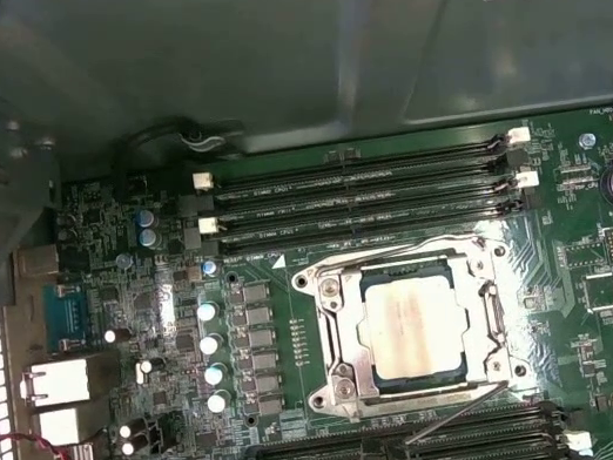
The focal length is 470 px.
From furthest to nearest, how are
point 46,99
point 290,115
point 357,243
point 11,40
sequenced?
point 357,243 > point 290,115 > point 46,99 > point 11,40

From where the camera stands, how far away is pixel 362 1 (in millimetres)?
119

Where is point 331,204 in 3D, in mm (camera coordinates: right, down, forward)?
(12, -12, 218)

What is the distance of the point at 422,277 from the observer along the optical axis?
0.21m

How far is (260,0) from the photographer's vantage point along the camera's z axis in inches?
4.54

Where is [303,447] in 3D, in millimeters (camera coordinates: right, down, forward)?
(-1, 99, 207)

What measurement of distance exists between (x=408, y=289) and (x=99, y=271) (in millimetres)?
143

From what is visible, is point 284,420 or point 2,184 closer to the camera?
point 2,184

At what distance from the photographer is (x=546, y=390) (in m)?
0.21

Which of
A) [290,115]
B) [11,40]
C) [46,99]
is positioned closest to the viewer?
[11,40]

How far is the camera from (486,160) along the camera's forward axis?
0.706 feet

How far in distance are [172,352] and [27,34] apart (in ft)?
0.47

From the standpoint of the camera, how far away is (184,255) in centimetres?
21.9

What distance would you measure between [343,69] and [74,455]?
191 millimetres

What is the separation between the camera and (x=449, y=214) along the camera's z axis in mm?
215

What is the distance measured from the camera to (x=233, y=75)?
153mm

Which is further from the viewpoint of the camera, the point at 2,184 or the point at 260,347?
the point at 260,347

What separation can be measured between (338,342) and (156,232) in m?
0.10

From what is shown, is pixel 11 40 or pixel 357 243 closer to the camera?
pixel 11 40

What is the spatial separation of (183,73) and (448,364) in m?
0.16

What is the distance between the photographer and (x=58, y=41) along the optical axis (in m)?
0.12

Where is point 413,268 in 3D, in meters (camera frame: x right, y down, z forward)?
(0.049, 0.018, 0.211)
